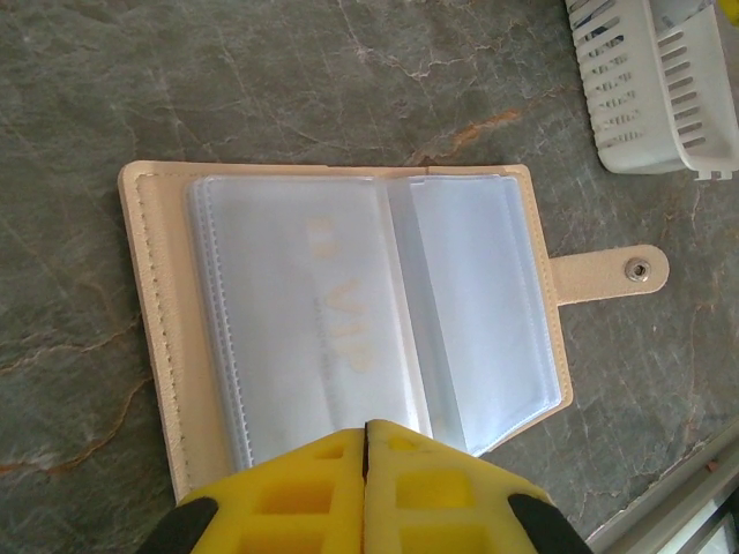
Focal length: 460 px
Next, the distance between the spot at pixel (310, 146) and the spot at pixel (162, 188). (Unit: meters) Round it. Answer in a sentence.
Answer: The distance from the spot at pixel (310, 146) to the spot at pixel (162, 188) is 0.05 m.
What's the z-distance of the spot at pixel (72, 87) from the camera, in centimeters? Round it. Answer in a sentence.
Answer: The spot at pixel (72, 87) is at a depth of 10 cm.
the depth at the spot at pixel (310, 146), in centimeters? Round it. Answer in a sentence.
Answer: The depth of the spot at pixel (310, 146) is 14 cm.
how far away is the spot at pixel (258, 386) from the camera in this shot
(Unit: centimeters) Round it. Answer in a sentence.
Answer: The distance between the lens and the spot at pixel (258, 386) is 11 cm.
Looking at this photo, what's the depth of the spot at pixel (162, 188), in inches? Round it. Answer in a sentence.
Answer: From where the picture was taken, the spot at pixel (162, 188) is about 4 in away.
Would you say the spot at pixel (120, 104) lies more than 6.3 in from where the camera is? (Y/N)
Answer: N
